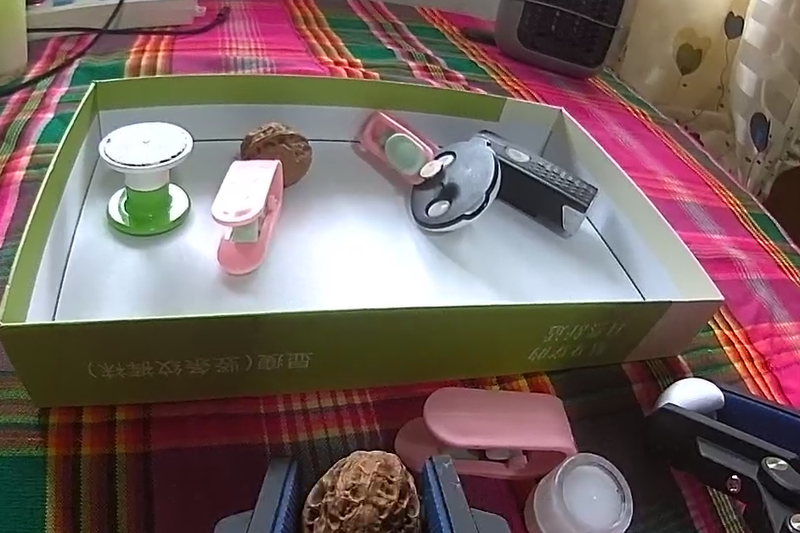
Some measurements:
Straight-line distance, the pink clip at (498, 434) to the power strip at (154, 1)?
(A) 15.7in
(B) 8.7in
(A)
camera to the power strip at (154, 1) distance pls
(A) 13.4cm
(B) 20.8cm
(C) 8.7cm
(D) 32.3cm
(D)
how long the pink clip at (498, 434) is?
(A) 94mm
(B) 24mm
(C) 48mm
(C)
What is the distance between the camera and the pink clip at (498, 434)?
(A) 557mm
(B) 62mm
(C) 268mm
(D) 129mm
(D)
